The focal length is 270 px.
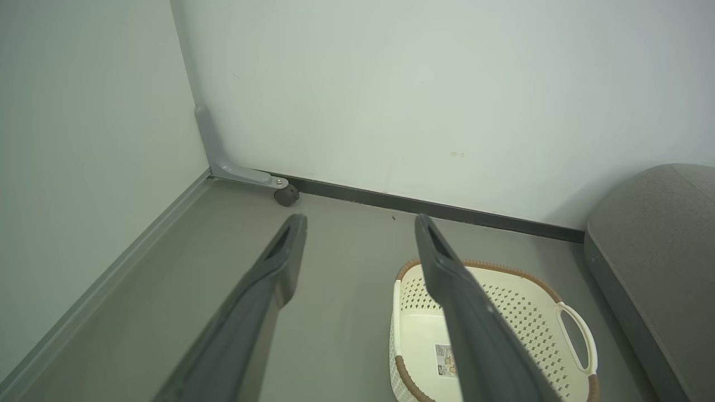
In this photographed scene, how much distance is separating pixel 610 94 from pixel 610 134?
0.095 m

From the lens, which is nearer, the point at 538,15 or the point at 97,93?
the point at 97,93

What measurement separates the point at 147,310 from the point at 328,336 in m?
0.356

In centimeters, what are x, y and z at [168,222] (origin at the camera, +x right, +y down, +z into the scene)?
(-44.4, 2.1, 62.5)

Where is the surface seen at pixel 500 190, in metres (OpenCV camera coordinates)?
(0.375, -0.062, 0.711)

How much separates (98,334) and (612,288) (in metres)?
1.053

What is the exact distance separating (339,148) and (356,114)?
102 mm

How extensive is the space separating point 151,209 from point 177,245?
0.109 meters

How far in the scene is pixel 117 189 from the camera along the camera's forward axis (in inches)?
18.45

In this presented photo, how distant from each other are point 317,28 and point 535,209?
2.302 ft

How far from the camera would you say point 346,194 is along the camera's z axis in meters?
0.790

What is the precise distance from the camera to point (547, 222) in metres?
0.755

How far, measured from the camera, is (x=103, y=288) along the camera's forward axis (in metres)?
0.474

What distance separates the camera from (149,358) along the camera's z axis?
0.454m

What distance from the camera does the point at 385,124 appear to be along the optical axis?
642 mm

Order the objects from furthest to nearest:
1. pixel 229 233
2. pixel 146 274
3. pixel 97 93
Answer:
pixel 229 233 > pixel 146 274 > pixel 97 93

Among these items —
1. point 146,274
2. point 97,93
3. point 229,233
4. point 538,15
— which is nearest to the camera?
point 97,93

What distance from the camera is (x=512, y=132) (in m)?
0.607

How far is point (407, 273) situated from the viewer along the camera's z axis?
0.477 meters

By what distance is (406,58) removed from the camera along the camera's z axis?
1.782 ft

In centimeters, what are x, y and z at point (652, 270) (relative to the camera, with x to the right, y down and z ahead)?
(57.1, 11.1, 49.5)

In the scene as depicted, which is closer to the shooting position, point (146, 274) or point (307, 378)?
point (307, 378)

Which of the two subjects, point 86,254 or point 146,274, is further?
point 146,274
